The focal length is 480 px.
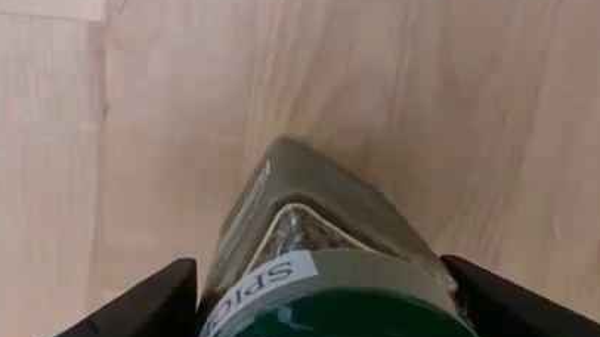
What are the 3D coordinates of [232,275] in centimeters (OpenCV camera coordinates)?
(-1.2, 1.9, 8.2)

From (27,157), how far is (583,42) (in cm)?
18.4

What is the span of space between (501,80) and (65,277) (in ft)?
0.533

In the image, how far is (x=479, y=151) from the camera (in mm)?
164

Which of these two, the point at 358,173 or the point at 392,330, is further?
the point at 358,173

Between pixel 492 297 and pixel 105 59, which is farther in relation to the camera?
pixel 105 59

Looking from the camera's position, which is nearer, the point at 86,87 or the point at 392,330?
the point at 392,330

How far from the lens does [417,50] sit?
0.515 feet

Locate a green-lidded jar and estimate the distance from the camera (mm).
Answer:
[343, 320], 62 mm

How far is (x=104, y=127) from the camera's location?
0.508 ft

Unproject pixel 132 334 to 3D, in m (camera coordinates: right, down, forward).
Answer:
(-0.024, 0.024, 0.066)

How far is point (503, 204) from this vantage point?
16.8 centimetres

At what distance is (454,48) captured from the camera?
158 millimetres

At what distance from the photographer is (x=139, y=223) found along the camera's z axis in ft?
0.530

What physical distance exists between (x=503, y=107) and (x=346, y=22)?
5.8 centimetres

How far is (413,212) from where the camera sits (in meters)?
0.167

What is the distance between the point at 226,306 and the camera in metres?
0.068
